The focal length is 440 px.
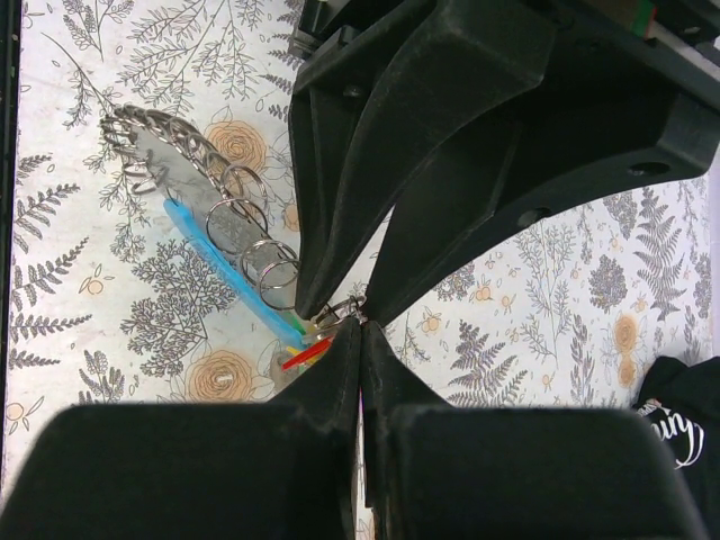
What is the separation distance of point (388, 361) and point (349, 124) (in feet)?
0.251

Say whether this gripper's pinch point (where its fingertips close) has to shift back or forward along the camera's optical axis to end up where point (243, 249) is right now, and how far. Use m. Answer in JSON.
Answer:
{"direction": "forward", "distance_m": 0.124}

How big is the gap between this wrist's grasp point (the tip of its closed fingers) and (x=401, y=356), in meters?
0.190

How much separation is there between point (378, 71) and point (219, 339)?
211 millimetres

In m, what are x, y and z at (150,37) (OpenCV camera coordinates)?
(-0.127, -0.141, 0.258)

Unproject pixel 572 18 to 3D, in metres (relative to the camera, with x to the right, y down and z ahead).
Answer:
(0.035, -0.043, 0.073)

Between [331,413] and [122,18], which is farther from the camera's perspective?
[122,18]

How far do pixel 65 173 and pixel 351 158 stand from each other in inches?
8.18

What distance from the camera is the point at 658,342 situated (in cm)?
48.8

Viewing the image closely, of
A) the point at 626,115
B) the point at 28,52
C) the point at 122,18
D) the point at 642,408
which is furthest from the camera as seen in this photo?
the point at 642,408

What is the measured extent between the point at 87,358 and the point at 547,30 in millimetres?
262

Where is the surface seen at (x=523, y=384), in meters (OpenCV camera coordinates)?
(0.142, 0.097, 0.389)

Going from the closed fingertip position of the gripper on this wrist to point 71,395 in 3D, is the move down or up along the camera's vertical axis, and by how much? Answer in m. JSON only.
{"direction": "down", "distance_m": 0.046}

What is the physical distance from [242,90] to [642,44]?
0.829ft

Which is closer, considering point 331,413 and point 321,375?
point 331,413

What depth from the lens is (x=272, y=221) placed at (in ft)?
0.949

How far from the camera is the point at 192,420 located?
34mm

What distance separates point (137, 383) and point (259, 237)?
0.361ft

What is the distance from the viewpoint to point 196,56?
270 mm

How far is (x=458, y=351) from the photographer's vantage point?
35.7 centimetres

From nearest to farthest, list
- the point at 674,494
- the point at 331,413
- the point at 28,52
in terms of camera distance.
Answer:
the point at 674,494
the point at 331,413
the point at 28,52

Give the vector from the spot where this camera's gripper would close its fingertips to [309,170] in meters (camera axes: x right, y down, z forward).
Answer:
(-0.019, -0.056, 0.009)

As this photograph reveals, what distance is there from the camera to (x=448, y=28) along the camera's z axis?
0.066m

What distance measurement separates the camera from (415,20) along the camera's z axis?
79mm

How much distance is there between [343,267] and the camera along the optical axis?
138 mm

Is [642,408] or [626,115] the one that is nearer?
[626,115]

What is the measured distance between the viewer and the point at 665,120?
0.086m
